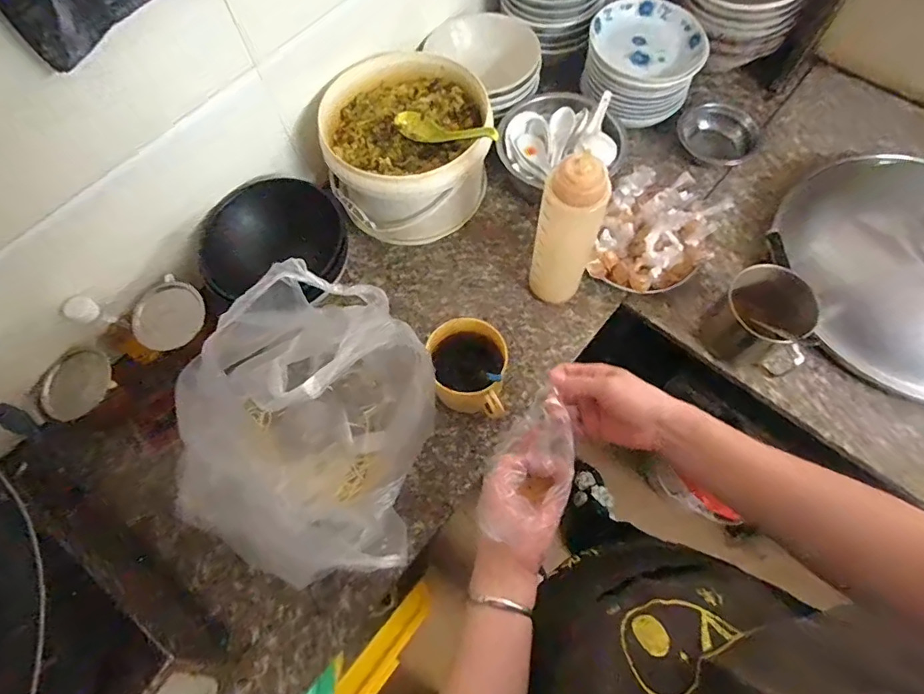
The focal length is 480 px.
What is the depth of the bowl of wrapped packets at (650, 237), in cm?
66.6
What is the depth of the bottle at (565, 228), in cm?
59.6
